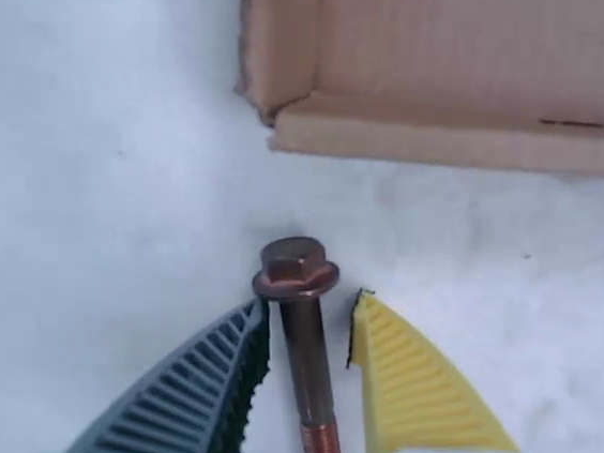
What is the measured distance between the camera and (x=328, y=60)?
13.3cm

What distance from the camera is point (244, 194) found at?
142 millimetres

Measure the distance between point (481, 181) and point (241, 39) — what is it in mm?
77

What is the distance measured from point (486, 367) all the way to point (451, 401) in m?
0.069

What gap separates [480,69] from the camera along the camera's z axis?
0.132 meters

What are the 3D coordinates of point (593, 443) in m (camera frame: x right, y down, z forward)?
(0.095, 0.071, 0.159)

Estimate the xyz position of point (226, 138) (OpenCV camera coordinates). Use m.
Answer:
(-0.021, -0.025, 0.136)

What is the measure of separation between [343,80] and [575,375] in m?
0.117

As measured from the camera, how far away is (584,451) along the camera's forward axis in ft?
0.523

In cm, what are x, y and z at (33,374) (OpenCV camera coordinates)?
(-8.9, 4.9, 16.0)

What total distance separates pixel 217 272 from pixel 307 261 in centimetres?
4.0

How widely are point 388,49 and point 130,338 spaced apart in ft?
0.387

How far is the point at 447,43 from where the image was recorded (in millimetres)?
131

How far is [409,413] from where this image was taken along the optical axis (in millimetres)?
94

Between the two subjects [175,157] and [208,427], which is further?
[175,157]

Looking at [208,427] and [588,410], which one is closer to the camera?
[208,427]

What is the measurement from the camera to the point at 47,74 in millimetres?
133

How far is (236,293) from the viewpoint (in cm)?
15.2

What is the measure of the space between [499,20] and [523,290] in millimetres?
77

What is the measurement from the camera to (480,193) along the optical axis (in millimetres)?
139
